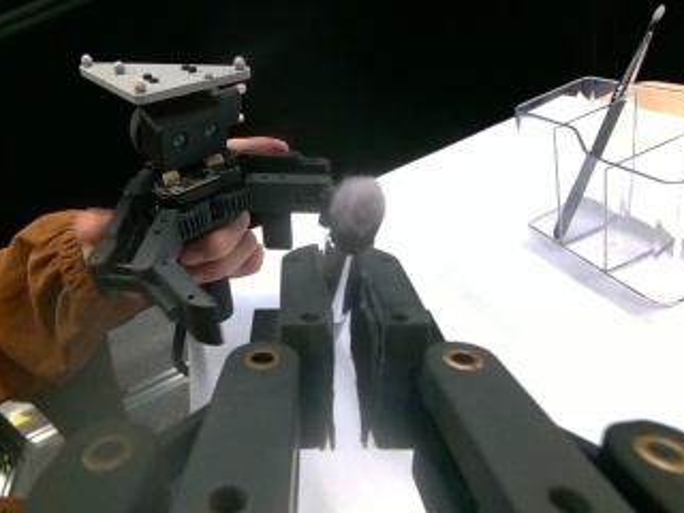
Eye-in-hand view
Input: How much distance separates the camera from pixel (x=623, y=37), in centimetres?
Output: 98.3
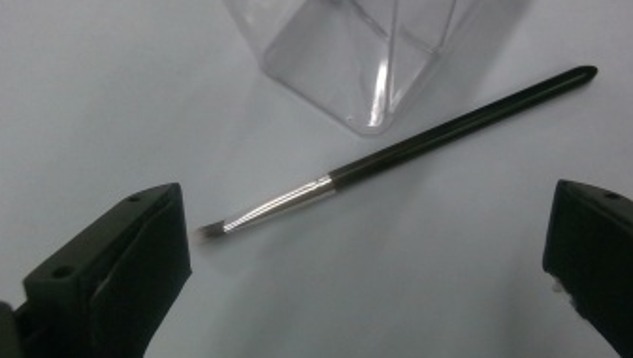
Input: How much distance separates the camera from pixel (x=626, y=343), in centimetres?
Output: 7.3
